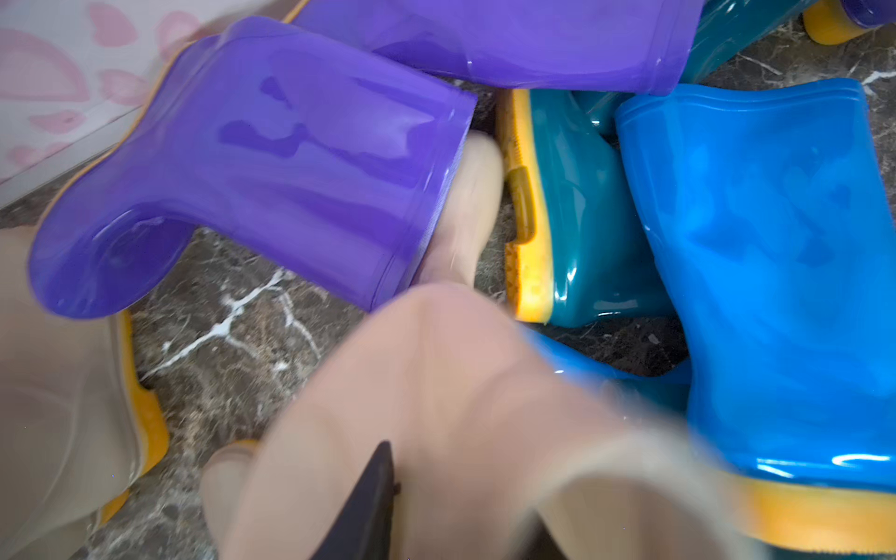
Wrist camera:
**Question:** How far is it, along the gripper's heading, from the fingertips to the purple rain boot @ (294, 143)? Use a full sentence.
**Answer:** In the pointing direction, the distance still to close between the jaws and the purple rain boot @ (294, 143) is 6.8 inches.

**Question:** Looking at the wrist feed, should the fingers be moved up or down to point at the purple rain boot @ (294, 143)? Use a full sentence.
**Answer:** In the wrist camera frame, the gripper points at the purple rain boot @ (294, 143) by going up.

**Question:** Looking at the gripper, is the purple rain boot @ (294, 143) off to its left or its right? Use a full sentence.
**Answer:** Relative to my fingers, the purple rain boot @ (294, 143) is on my left.

